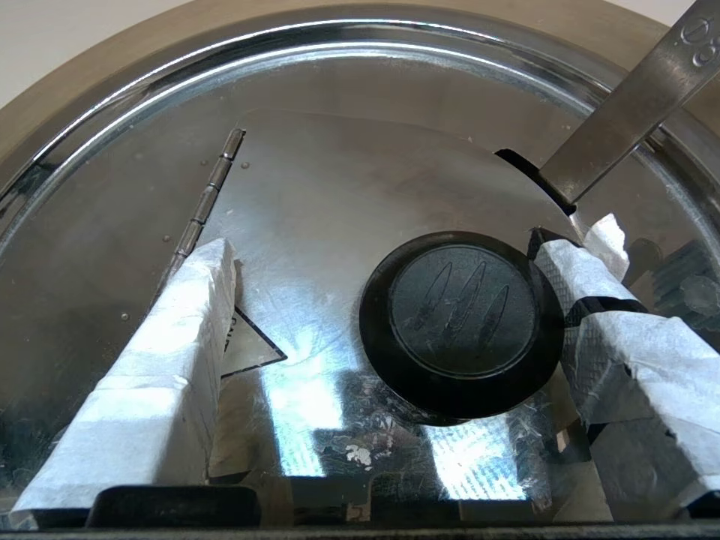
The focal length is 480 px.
[INFO] which farther the point at (82, 127) or the point at (4, 427): point at (82, 127)
[INFO] closer one (the point at (550, 331), the point at (383, 85)): point at (550, 331)
[INFO] larger camera distance the point at (95, 63) or the stainless lid at (343, 195): point at (95, 63)
[INFO] the point at (67, 392) camera distance (mm): 101
[INFO] the stainless lid at (343, 195) to the point at (82, 127) dist (mm): 73
[INFO] d(the point at (95, 63), the point at (4, 427)) (mm): 118
